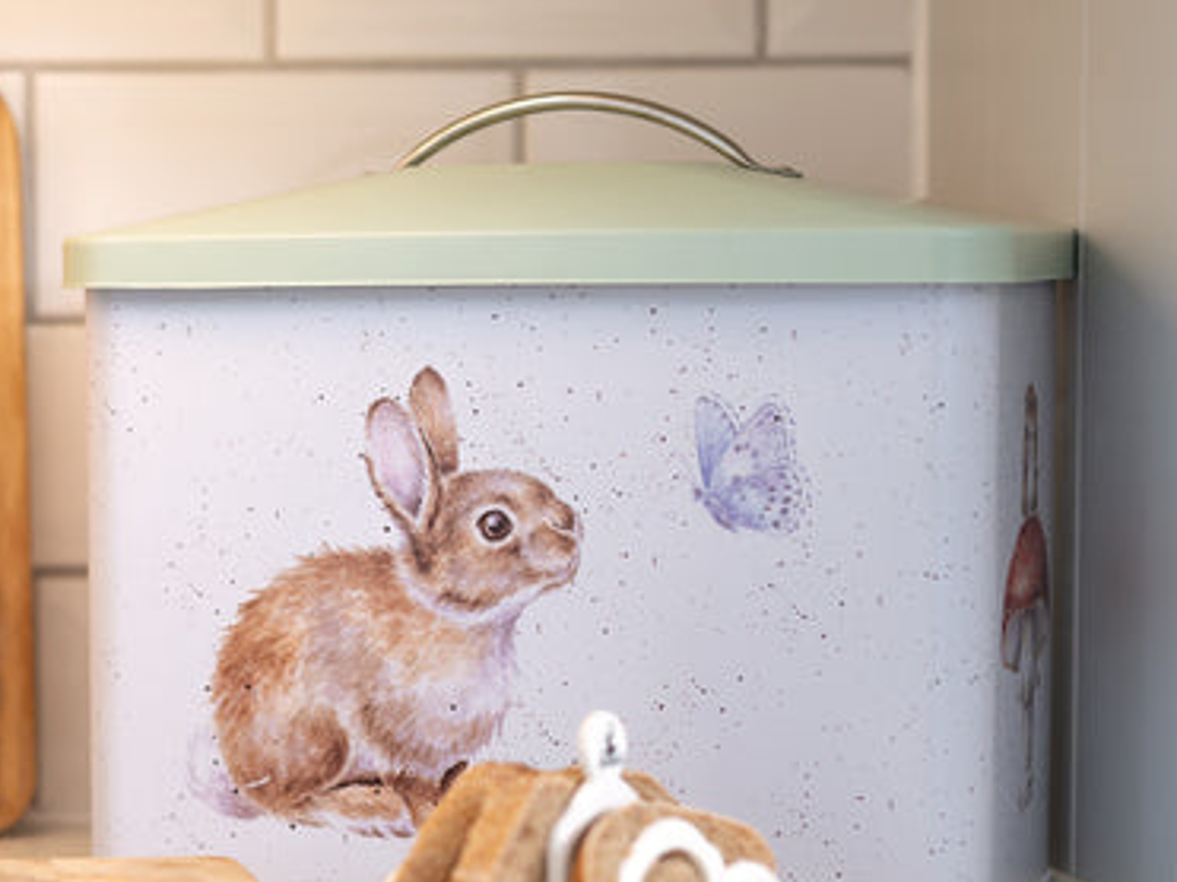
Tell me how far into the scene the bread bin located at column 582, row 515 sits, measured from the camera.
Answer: 1.19m.
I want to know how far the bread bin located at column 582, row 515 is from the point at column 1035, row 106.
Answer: 0.29m.
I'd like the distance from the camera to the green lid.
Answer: 1.18m.
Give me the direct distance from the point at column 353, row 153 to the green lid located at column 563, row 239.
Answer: 0.30m.
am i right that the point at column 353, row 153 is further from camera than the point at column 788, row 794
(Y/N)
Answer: Y.
